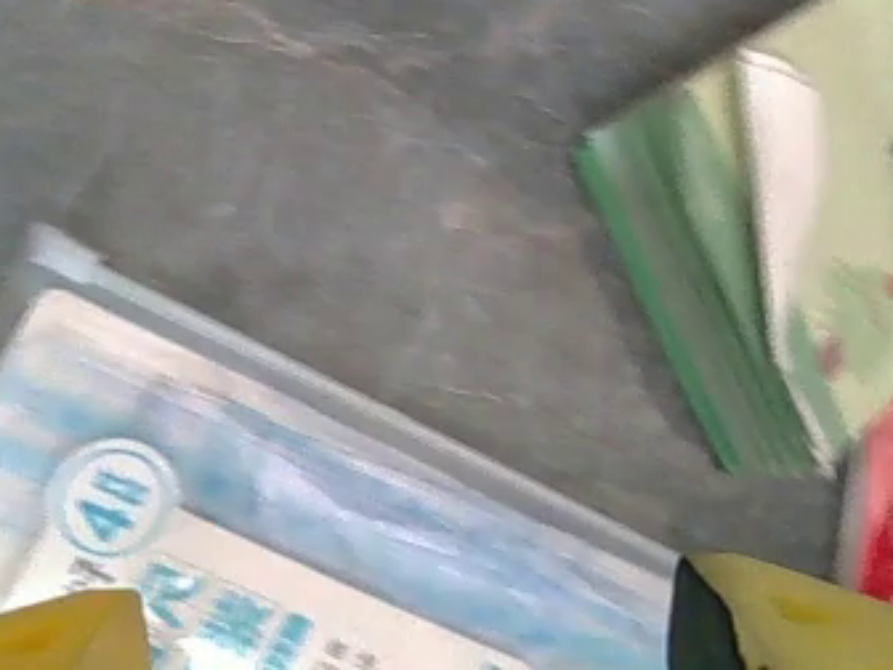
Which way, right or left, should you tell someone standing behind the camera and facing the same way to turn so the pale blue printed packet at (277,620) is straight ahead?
left
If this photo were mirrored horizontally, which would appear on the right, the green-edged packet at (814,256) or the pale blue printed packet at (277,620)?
the pale blue printed packet
